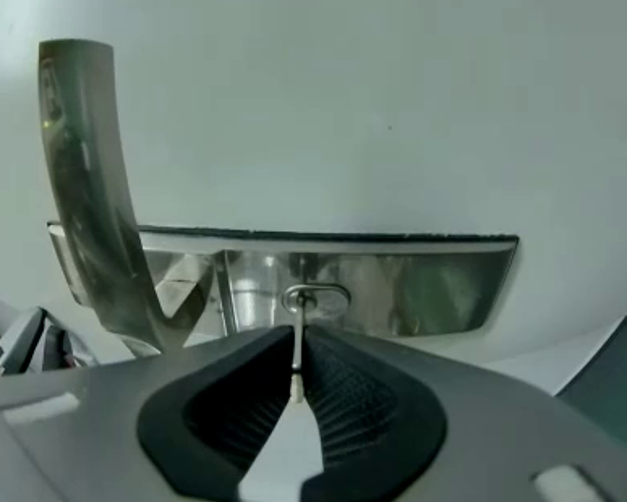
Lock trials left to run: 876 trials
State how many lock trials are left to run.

There are 876 trials left to run.

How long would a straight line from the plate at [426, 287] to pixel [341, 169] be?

Around 105 millimeters, point to point.

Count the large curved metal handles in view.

Just one.

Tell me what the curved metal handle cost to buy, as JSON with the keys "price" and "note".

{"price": null, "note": "The price can't be told from the photo."}

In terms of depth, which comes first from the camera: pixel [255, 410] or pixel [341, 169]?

That's pixel [255, 410].

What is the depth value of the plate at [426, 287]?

It's roughly 171 millimeters from the lens.

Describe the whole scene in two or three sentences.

A gripper with black, ridged pads points at a pale, smooth surface with a shiny metal plate mounted on it. A slim, light-coloured object with a narrow stem reaches from between the pads towards an oval fitting on the plate. A curved metal handle sticks out on the left.

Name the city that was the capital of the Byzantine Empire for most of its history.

Constantinople was the capital of the Byzantine Empire for most of its history.

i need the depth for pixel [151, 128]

Depth: 123 millimeters.

